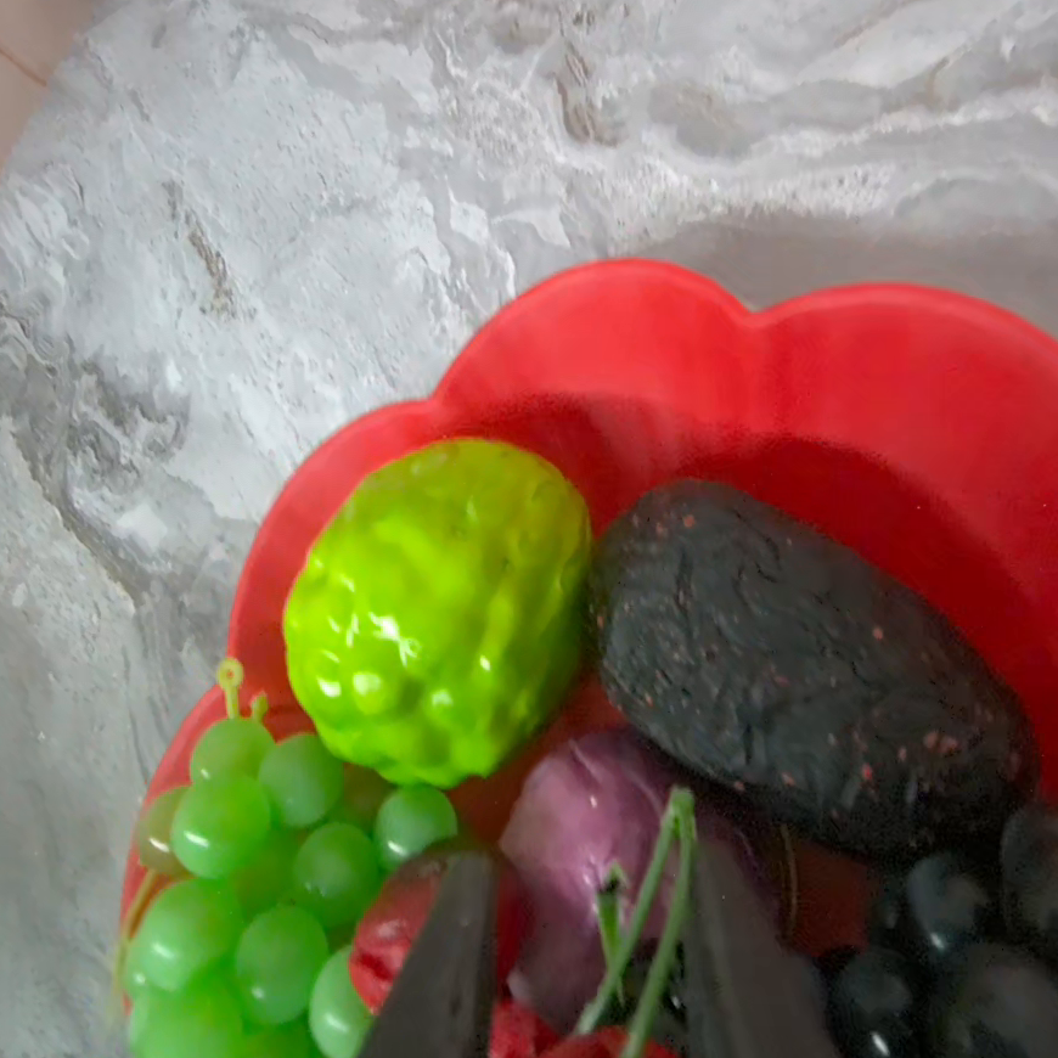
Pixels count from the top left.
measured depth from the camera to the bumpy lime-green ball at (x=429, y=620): 16 cm
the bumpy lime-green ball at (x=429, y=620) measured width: 6 cm
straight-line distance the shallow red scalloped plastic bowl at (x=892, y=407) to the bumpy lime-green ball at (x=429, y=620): 10 cm
